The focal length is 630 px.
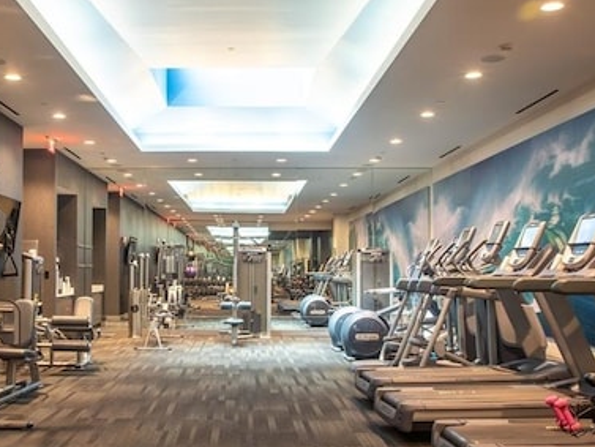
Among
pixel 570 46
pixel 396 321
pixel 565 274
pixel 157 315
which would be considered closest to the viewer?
pixel 565 274

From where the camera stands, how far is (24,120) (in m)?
8.27

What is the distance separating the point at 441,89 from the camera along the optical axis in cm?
723

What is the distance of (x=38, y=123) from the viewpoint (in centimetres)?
848

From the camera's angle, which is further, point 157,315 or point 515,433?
point 157,315

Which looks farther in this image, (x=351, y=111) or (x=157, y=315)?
(x=157, y=315)

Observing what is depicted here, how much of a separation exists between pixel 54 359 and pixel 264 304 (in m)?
4.37

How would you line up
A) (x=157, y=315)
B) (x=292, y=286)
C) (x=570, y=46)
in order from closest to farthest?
(x=570, y=46)
(x=157, y=315)
(x=292, y=286)

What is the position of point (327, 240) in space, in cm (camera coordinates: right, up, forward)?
(65, -40, 1433)

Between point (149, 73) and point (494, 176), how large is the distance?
5108 millimetres

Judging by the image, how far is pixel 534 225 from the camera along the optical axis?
5956 mm

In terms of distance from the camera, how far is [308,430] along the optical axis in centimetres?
472

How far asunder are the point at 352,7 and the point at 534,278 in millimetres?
3550

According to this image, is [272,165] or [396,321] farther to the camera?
[272,165]

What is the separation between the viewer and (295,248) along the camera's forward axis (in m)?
15.4

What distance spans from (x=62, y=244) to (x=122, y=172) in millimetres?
1782

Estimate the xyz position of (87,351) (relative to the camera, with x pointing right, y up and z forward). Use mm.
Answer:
(-2541, -1546, 7356)

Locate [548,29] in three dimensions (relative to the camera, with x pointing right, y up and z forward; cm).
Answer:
(204, 158, 553)

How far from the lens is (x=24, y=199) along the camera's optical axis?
391 inches

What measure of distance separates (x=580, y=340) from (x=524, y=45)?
260 centimetres

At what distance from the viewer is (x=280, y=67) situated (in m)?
8.81

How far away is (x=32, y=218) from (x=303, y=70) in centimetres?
492

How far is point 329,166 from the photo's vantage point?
11.2 m
